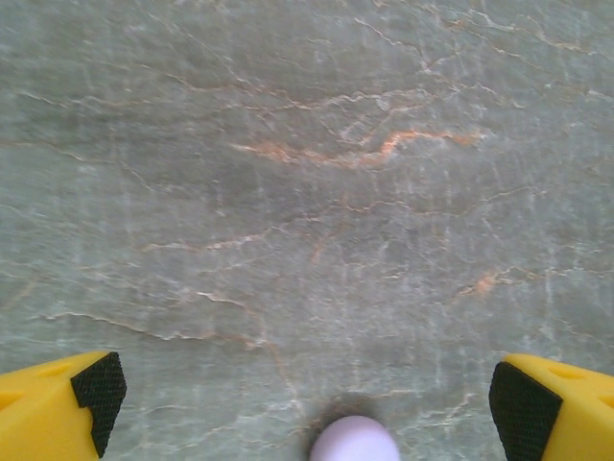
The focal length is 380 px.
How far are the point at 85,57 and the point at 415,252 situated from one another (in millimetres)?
207

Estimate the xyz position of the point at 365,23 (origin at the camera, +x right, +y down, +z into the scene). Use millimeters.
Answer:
(40, -134, 242)

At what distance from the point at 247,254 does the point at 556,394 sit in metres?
0.149

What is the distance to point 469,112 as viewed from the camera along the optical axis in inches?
10.47

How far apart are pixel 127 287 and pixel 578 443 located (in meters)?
0.170

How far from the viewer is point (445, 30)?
26.7 cm

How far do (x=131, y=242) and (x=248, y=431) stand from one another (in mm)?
109

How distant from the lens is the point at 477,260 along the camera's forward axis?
252mm

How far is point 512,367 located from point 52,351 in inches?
6.83

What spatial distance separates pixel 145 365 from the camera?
173mm

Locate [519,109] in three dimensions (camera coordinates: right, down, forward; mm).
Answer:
(166, -93, 286)

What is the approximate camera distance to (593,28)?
13.08 inches

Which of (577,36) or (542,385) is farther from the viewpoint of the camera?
(577,36)

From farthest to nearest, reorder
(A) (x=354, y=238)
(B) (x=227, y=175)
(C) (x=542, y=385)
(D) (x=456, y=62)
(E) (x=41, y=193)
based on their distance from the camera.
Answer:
(D) (x=456, y=62) > (A) (x=354, y=238) > (B) (x=227, y=175) > (E) (x=41, y=193) > (C) (x=542, y=385)

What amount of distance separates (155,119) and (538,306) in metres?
0.278

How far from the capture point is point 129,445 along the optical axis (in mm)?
167

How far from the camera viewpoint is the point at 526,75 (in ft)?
0.962

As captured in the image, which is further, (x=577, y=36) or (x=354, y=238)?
(x=577, y=36)

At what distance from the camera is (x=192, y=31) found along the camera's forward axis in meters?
0.200

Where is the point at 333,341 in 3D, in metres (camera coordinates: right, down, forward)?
(0.017, 0.061, 0.208)

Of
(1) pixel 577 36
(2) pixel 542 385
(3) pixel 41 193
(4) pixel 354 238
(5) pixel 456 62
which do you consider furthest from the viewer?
(1) pixel 577 36

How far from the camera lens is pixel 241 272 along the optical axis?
19.4 centimetres
